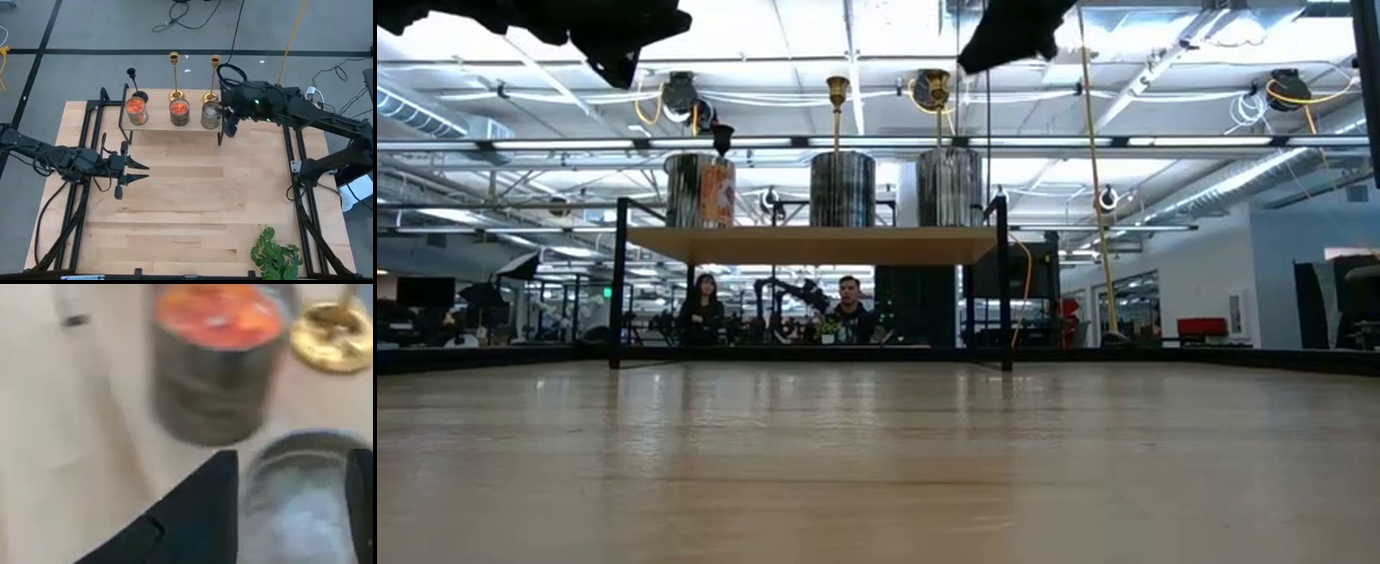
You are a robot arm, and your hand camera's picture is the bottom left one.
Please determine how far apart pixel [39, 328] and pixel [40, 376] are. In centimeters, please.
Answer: About 6.2 centimetres
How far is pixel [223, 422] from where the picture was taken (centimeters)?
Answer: About 28.3 centimetres
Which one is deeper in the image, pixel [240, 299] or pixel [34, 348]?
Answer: Pixel [34, 348]
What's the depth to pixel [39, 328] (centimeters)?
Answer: About 54.0 centimetres
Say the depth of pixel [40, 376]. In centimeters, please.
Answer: About 50.9 centimetres
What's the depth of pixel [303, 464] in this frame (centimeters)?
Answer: About 22.2 centimetres
